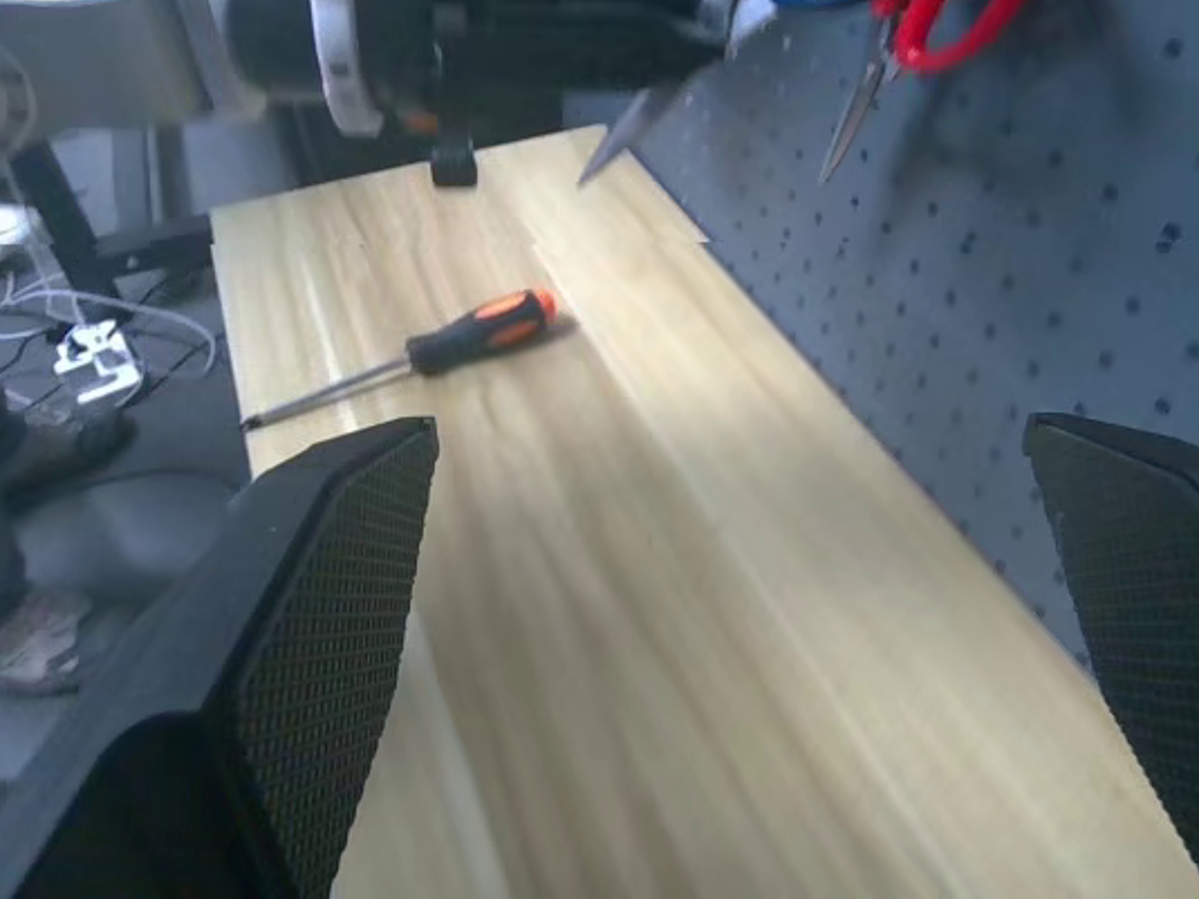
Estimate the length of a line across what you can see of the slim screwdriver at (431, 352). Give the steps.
Actual span ~ 17.5 cm
Edge pixels: (243, 428), (555, 304)
Span in the image = sqrt((555 - 243)**2 + (428 - 304)**2) = 336 px
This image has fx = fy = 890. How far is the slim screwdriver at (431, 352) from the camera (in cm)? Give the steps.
Distance = focal length * actual span / span in the image = 890 * 17.5 / 336 = 46.4 cm
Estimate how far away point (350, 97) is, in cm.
24.7
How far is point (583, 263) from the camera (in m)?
0.542
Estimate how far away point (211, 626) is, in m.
0.063
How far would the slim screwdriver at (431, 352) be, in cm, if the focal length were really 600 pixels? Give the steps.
Distance = focal length * actual span / span in the image = 600 * 17.5 / 336 = 31.2 cm
